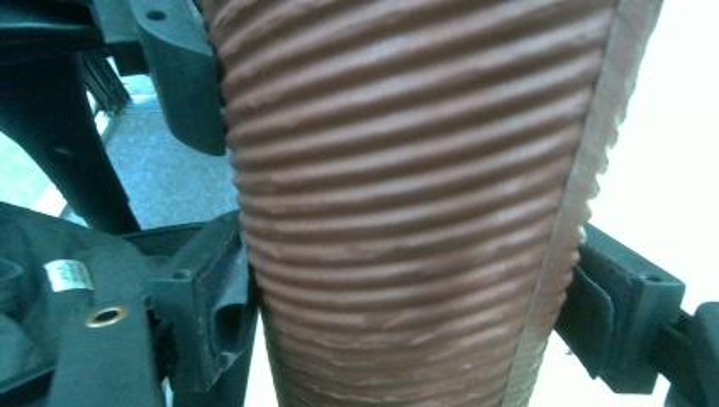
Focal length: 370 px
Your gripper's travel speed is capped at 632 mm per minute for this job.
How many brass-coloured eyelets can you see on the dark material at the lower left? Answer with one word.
One

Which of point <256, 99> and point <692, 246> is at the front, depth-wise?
point <256, 99>

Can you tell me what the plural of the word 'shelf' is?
The plural of 'shelf' is 'shelves'.

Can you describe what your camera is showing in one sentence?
A brown, ridged object that looks like a ripple paper cup fills the middle of the view, with black gripper parts on both sides and a bright white area at the right.

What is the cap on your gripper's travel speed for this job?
632 mm per minute

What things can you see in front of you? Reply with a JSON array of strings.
["brown ridged cup-like object", "black gripper parts", "dark fabric with a metal eyelet", "small white label"]

